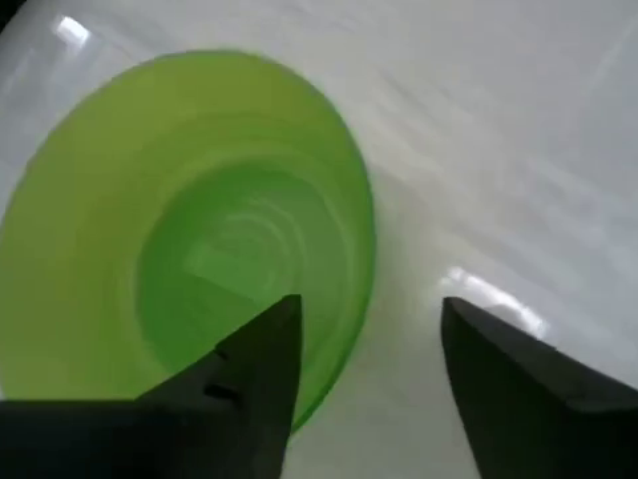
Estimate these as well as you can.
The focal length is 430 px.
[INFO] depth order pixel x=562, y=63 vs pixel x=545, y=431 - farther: pixel x=562, y=63
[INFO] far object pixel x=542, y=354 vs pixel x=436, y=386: pixel x=436, y=386
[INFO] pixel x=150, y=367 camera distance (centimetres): 16.0
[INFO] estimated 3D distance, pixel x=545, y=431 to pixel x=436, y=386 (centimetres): 10.5
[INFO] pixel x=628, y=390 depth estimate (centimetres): 5.9
